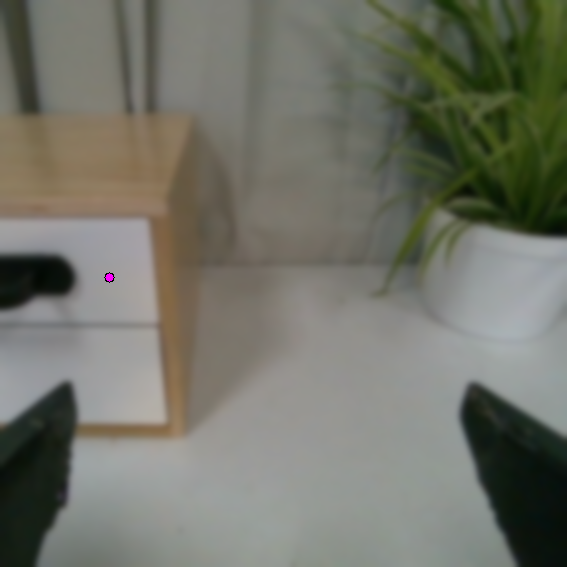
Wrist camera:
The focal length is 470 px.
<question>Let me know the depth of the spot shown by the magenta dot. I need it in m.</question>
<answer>roughly 0.306 metres</answer>
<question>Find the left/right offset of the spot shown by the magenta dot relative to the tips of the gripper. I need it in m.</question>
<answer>left: 0.081 metres</answer>
